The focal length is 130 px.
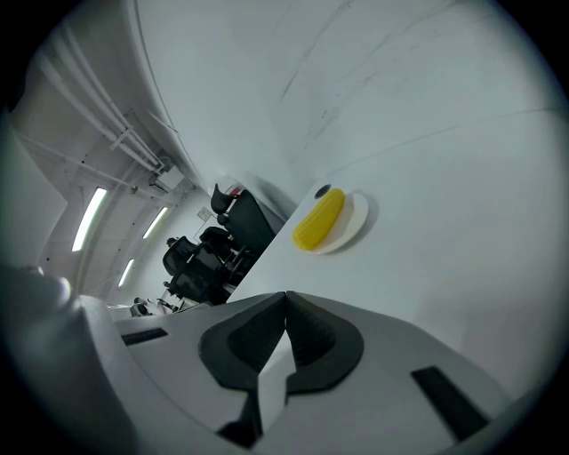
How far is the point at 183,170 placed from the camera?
3.24 metres

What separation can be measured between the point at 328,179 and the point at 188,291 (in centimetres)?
117.6

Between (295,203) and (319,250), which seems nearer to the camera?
(319,250)

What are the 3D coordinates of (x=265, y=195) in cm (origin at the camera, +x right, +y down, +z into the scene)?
(-18.6, -26.7, 115.6)

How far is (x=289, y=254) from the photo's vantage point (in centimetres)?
33.5

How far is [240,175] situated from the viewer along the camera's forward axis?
3.690ft

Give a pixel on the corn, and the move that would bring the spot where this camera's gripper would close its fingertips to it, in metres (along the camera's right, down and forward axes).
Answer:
[318,218], offset (0.069, -0.067, 0.149)

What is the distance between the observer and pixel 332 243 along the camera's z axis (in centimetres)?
23.2

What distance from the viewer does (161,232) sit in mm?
3723

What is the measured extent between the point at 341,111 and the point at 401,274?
397 millimetres

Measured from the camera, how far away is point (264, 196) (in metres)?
1.21

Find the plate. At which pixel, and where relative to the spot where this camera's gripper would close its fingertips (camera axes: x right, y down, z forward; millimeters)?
[358, 216], offset (134, -69, 114)

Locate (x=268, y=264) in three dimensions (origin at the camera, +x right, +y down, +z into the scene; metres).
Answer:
(-0.052, 0.115, 0.385)

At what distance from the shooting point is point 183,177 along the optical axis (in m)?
3.11

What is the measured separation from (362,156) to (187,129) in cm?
147.9

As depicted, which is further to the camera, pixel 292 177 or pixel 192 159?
pixel 192 159

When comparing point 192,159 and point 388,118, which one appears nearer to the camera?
point 388,118

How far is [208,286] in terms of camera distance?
975 mm

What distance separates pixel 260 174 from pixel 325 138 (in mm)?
598
